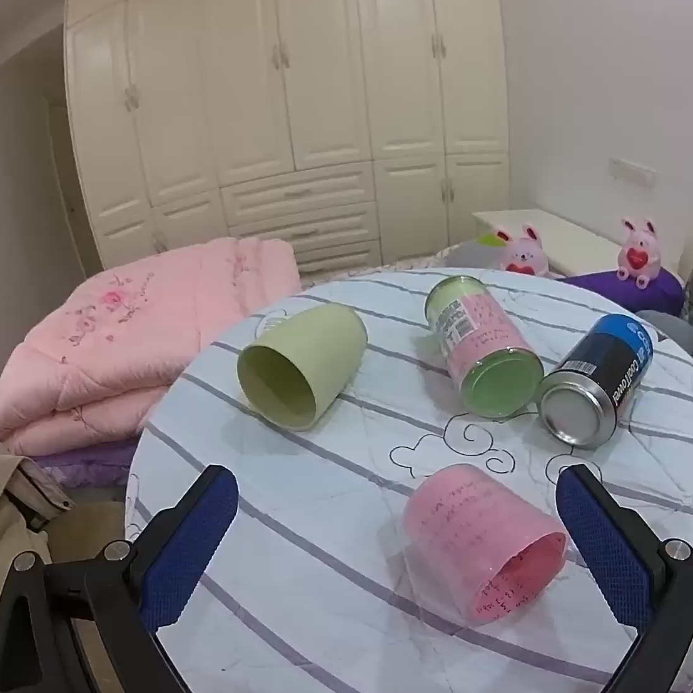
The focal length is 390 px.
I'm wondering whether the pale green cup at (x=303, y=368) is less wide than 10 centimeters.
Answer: yes
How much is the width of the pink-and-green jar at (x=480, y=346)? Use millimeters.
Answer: about 63 millimeters
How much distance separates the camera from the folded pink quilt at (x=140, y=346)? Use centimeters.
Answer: about 74.5 centimeters
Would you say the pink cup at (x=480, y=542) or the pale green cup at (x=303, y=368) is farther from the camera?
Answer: the pale green cup
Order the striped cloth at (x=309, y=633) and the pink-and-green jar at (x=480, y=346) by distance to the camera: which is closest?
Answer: the striped cloth
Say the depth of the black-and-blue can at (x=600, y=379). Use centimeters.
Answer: about 23.0 centimeters
